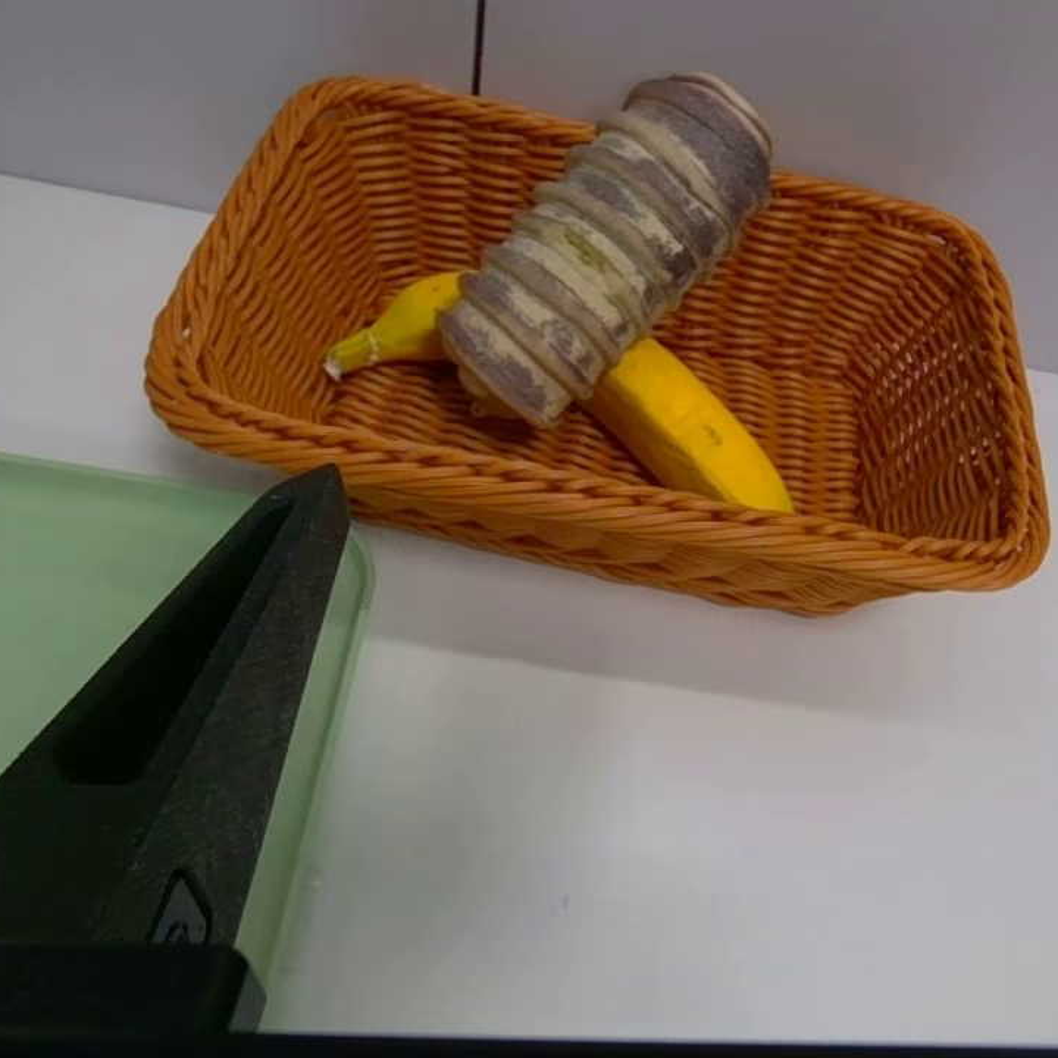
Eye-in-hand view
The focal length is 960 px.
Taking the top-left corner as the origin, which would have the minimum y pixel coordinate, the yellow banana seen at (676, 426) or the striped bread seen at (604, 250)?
the striped bread

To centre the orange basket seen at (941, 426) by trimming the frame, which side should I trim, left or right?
left

